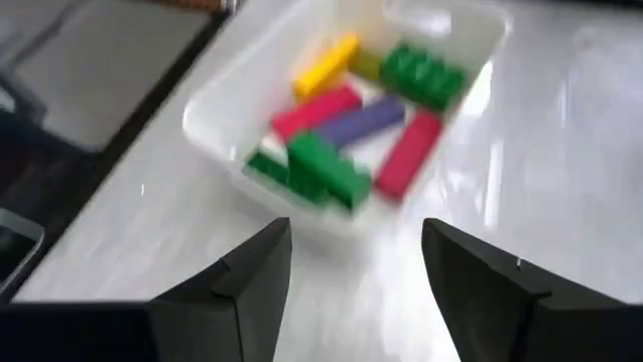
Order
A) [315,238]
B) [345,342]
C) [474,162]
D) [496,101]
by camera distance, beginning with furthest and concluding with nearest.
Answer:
[496,101] → [474,162] → [315,238] → [345,342]

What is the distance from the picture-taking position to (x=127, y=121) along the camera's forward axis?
29.7cm

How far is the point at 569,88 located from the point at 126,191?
1.308ft

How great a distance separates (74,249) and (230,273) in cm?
23.8

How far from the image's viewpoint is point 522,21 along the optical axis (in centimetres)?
34.8

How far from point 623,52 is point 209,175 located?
409 mm

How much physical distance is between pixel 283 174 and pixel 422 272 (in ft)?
0.387

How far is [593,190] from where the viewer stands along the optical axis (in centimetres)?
24.7

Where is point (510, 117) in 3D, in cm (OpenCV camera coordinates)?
(16.5, -5.5, 28.5)

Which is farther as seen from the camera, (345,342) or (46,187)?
(46,187)

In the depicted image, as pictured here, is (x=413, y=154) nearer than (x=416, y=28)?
Yes

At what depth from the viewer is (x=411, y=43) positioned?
0.292 m

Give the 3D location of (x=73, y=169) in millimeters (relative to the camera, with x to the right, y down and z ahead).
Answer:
(-198, -9, 259)

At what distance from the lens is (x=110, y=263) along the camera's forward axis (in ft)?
0.762

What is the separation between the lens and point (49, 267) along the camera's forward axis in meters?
0.232

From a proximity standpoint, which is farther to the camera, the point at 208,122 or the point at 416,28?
the point at 416,28

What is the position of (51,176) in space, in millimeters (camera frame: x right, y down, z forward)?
(-202, -3, 243)

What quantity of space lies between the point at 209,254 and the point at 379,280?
0.395 feet

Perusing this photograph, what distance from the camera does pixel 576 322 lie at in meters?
0.049

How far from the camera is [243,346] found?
6.4 cm

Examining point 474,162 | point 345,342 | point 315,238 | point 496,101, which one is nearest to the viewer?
point 345,342

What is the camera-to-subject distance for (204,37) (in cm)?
35.5

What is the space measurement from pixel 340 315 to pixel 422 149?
0.137 metres
